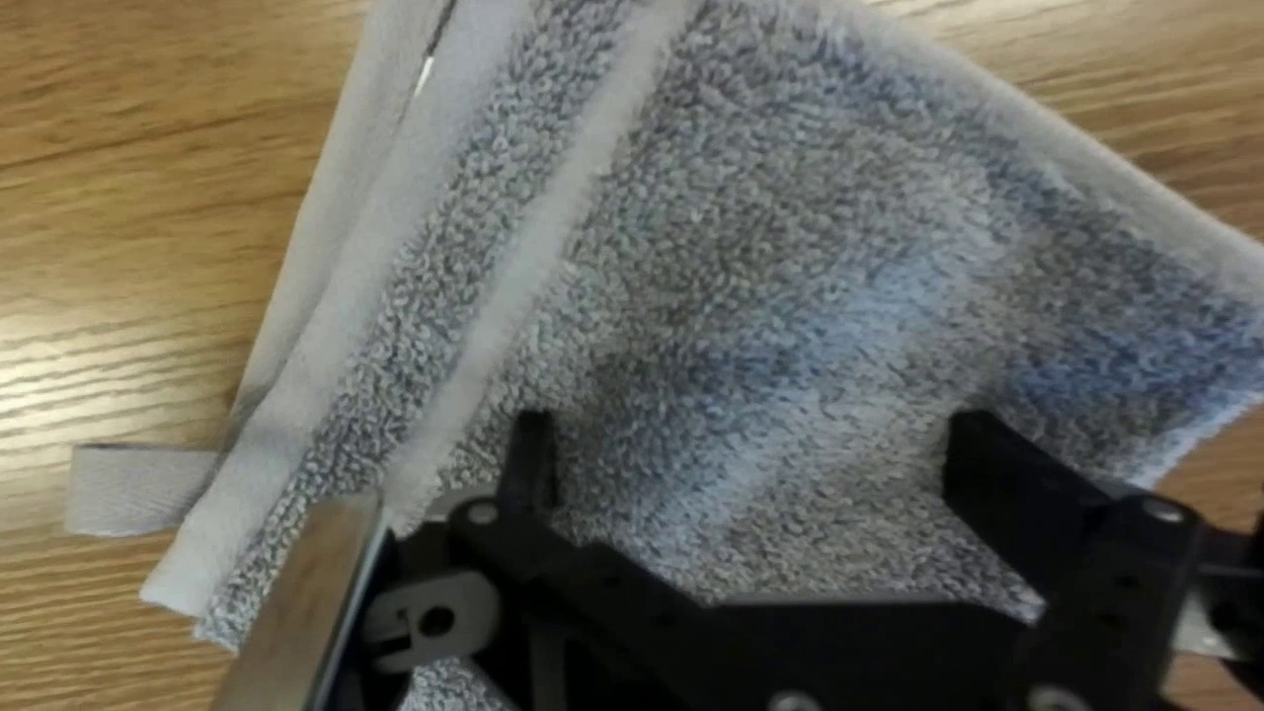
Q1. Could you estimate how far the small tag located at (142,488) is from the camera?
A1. 17.1 centimetres

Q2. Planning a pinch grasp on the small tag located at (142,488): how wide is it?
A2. 2.2 centimetres

